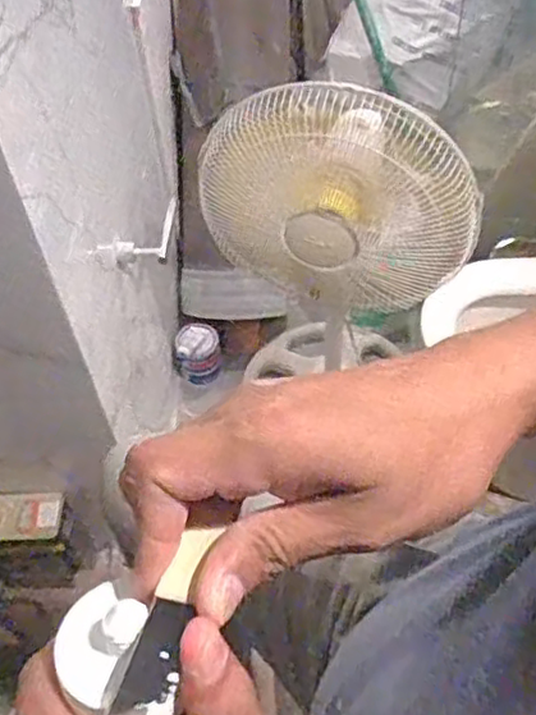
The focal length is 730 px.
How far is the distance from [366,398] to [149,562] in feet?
0.307

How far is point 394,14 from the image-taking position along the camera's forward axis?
5.776 feet

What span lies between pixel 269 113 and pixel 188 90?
27.68 inches

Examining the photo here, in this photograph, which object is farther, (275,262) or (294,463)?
(275,262)

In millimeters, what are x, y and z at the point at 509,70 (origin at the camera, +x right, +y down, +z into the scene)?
(599, -710, 1772)

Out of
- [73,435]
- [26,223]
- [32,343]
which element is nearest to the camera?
[26,223]

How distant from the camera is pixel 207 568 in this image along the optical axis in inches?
9.99

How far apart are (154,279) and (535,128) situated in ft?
3.022

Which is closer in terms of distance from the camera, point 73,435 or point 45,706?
point 45,706

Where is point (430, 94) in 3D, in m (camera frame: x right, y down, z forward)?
(0.414, -0.672, 1.823)

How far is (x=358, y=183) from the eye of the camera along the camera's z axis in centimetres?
117.6

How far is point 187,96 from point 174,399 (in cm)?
73.1

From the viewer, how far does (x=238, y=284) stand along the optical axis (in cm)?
178.1

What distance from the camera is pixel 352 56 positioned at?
180.3cm

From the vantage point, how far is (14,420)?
1284mm

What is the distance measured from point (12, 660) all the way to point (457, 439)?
142.3 cm

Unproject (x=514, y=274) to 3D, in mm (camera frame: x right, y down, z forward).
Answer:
(489, -168, 1467)

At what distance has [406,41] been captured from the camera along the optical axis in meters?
1.784

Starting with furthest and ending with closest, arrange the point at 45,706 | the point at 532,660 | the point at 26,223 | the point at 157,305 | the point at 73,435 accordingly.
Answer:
the point at 157,305, the point at 73,435, the point at 26,223, the point at 532,660, the point at 45,706

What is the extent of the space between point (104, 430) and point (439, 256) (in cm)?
64.2

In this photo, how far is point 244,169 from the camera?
117.6 cm

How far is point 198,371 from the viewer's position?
71.26 inches

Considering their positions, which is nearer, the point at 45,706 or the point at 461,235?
the point at 45,706
